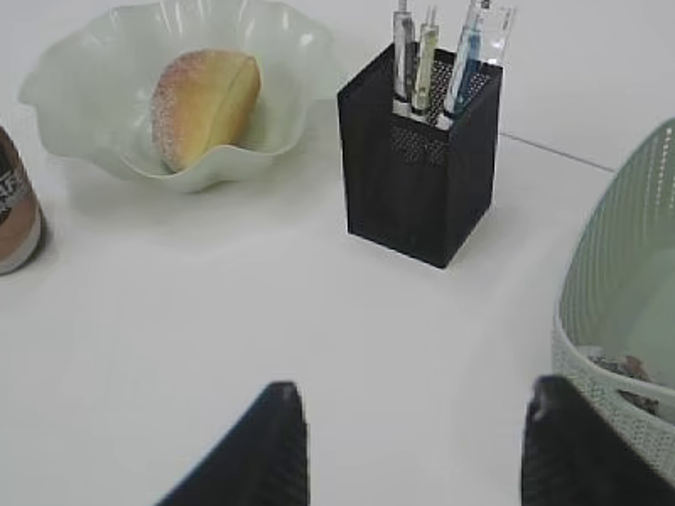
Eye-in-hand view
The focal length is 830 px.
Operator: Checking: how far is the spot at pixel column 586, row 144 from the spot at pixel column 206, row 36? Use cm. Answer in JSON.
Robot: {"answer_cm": 30.8}
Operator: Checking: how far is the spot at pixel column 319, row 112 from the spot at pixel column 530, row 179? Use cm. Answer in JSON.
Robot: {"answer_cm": 15.6}
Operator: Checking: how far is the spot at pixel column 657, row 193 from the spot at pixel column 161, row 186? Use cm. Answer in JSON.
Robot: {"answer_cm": 31.7}
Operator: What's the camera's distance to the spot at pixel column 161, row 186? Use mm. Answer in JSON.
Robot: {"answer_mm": 561}
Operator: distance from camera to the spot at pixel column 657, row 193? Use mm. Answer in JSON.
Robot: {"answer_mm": 477}
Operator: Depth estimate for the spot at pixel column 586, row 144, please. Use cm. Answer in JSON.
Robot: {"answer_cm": 58.6}
